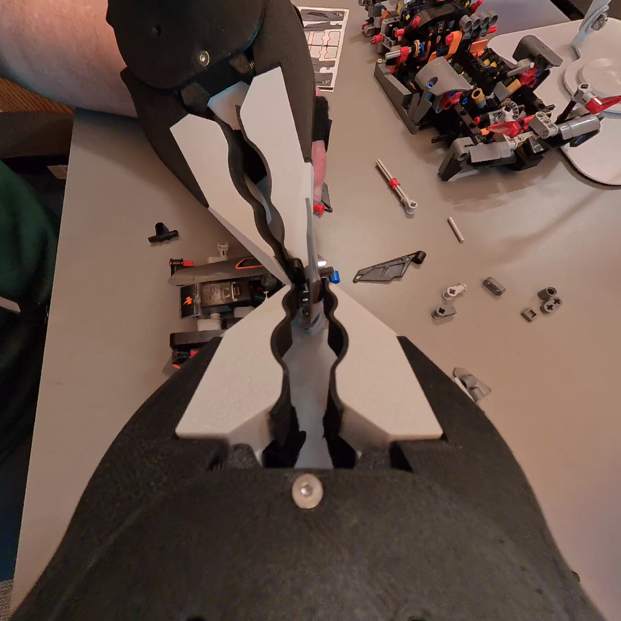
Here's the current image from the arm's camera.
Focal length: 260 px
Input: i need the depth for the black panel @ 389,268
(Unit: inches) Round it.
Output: 8 inches
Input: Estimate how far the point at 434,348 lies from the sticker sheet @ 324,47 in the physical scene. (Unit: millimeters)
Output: 369 millimeters
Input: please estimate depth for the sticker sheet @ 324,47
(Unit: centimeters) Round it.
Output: 31 centimeters
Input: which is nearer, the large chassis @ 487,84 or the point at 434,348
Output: the point at 434,348
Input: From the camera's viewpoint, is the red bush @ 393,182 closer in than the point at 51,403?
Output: no
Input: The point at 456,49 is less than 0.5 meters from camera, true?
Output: yes
